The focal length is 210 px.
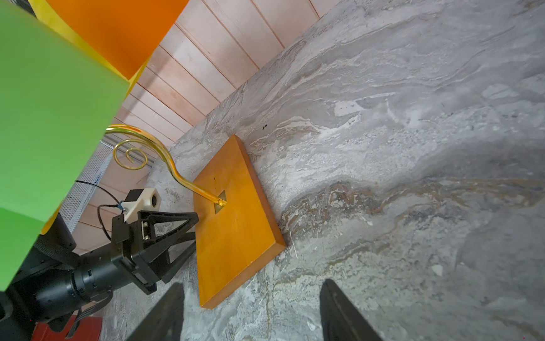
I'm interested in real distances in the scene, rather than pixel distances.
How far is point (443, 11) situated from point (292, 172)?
0.663 ft

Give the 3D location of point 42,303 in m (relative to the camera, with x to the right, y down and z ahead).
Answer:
(-0.258, 0.140, 0.206)

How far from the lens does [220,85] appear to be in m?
0.531

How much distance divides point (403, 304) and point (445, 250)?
4.1 cm

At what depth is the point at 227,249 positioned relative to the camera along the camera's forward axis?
24.5cm

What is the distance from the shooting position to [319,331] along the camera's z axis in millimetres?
164

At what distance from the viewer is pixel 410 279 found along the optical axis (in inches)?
5.76

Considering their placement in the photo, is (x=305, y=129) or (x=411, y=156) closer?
(x=411, y=156)

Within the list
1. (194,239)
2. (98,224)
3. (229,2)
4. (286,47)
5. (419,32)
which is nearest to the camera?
(419,32)

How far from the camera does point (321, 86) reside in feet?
0.960

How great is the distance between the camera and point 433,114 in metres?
0.185

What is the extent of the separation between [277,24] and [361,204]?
1.223 ft

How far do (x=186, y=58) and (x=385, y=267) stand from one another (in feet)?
1.738

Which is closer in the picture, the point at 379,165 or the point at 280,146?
the point at 379,165

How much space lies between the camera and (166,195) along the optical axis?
508mm

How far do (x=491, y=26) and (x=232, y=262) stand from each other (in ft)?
0.973

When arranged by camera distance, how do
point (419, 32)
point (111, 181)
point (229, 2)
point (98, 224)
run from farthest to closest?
point (111, 181)
point (98, 224)
point (229, 2)
point (419, 32)

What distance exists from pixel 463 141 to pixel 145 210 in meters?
0.322

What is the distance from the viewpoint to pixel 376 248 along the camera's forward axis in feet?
0.545

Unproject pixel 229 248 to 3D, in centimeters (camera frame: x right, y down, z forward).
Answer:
(-5.2, 8.6, 24.2)

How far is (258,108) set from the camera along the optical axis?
38.6 cm

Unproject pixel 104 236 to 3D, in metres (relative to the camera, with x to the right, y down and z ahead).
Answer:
(-0.545, 0.198, 0.620)
